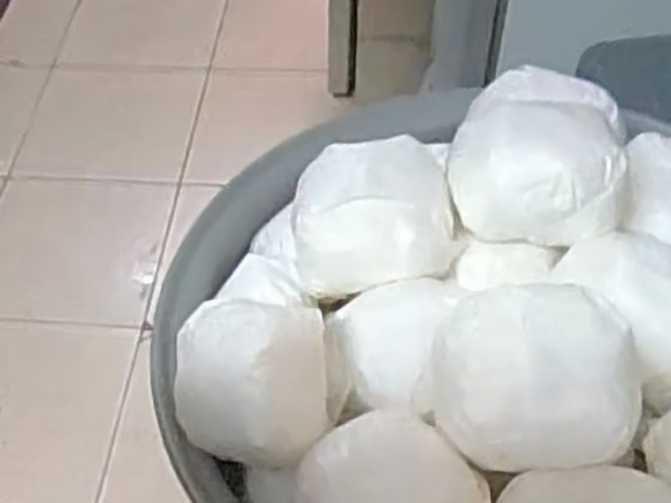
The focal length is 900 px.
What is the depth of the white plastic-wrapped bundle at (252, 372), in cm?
41.6
